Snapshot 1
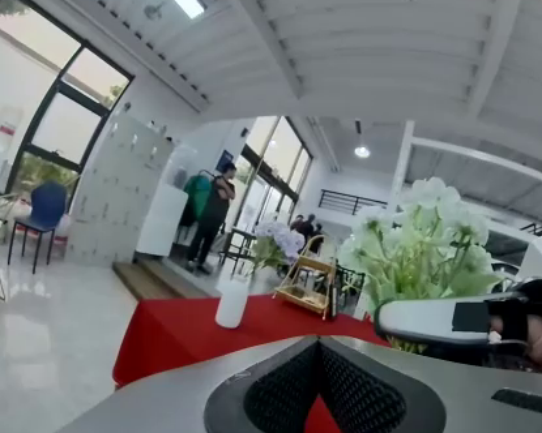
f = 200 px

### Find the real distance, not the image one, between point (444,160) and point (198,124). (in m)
3.62 m

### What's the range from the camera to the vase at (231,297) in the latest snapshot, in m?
0.45 m

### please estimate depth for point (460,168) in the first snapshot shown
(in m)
0.92 m

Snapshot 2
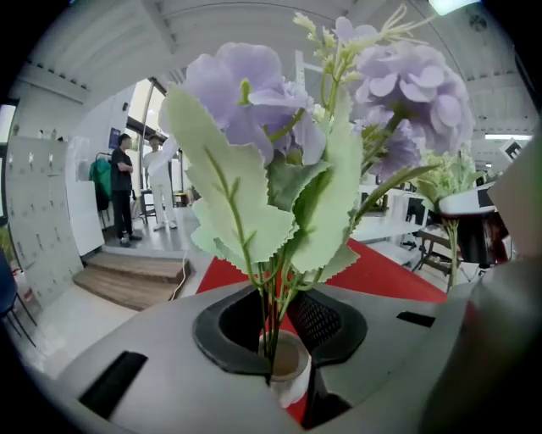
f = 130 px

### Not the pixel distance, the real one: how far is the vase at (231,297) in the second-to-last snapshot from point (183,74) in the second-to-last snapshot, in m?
3.63 m

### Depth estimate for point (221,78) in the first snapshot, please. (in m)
2.64 m

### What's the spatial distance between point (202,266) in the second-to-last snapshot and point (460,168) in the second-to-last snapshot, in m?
3.25 m

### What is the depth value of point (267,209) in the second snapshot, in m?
0.07 m

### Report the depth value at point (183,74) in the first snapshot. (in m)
2.80 m

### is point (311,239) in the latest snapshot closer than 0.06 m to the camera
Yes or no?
no

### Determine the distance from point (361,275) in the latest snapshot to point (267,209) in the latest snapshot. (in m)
0.36 m

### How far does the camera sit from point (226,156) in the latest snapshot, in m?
0.06 m

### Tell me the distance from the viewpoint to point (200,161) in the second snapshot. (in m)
0.06 m

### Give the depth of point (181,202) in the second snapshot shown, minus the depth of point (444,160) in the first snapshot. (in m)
3.28 m

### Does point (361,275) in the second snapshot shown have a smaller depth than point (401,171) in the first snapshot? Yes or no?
yes

